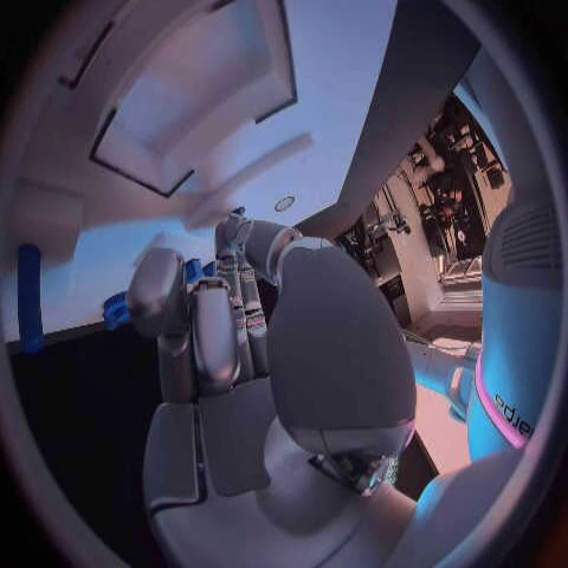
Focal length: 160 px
Relative to the camera, the point at 221,208 sits at a depth of 11 cm.
Seen from the camera, the point at 273,152 lies at a depth of 9 cm.
From the viewpoint of this photo, the point at 200,182 is 8 cm away.
